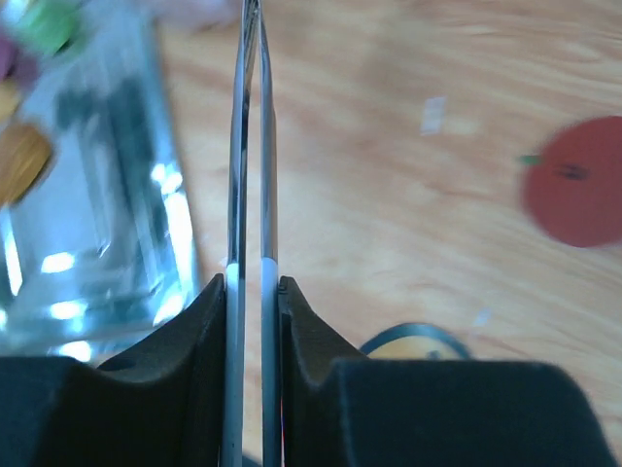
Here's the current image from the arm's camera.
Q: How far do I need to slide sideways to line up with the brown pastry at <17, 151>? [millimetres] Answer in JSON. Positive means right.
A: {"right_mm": -219}
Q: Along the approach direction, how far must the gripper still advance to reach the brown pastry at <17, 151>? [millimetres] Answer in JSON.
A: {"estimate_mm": 207}
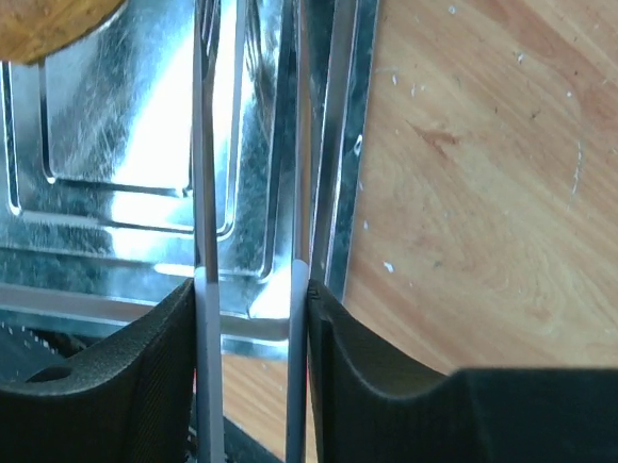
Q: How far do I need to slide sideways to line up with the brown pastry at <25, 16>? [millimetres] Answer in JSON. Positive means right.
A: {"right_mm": -114}
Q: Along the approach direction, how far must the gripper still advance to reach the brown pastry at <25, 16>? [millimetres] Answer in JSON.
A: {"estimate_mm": 137}
